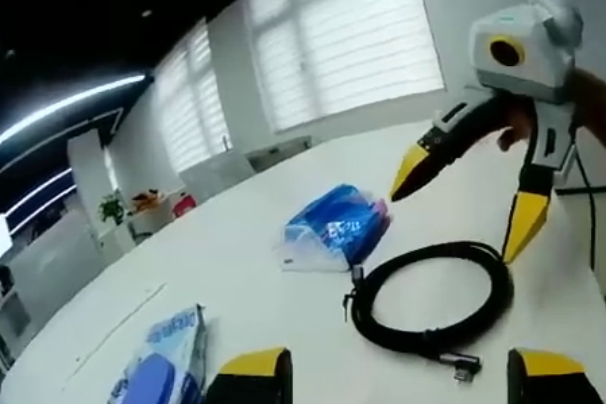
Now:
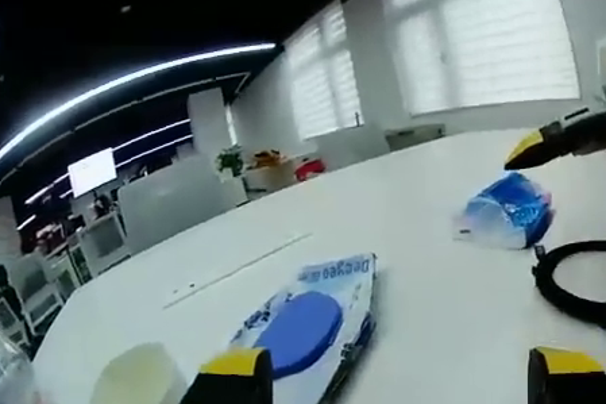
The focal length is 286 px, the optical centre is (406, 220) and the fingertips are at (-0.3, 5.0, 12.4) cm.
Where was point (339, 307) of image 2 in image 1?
[172, 368]
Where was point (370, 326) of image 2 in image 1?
[195, 384]
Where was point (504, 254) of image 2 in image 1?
[328, 281]
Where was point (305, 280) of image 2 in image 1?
[151, 341]
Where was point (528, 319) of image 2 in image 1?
[343, 359]
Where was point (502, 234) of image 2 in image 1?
[323, 258]
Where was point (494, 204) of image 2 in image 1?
[308, 230]
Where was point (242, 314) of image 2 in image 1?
[108, 384]
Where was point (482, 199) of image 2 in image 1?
[296, 226]
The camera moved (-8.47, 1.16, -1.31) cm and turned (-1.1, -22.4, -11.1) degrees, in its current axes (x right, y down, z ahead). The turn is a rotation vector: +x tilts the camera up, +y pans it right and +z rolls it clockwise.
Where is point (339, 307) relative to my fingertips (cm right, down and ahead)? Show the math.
In image 1: (172, 368)
Lens distortion: too large to triangulate
Depth ≈ 23.7 cm
Right of the camera ≈ -5.8 cm
Down from the camera ≈ 7.5 cm
Offset = (right, down, depth) - fingertips = (-5.8, 7.5, 23.7) - (-0.3, 5.0, 12.4) = (-5.5, 2.5, 11.3) cm
Between the fingers? no
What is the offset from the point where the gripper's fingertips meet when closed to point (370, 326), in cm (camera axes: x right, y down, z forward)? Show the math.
In image 1: (195, 384)
Lens distortion: too large to triangulate
Depth ≈ 21.7 cm
Right of the camera ≈ -2.9 cm
Down from the camera ≈ 8.4 cm
Offset = (right, down, depth) - fingertips = (-2.9, 8.4, 21.7) - (-0.3, 5.0, 12.4) = (-2.6, 3.4, 9.3) cm
Between the fingers? no
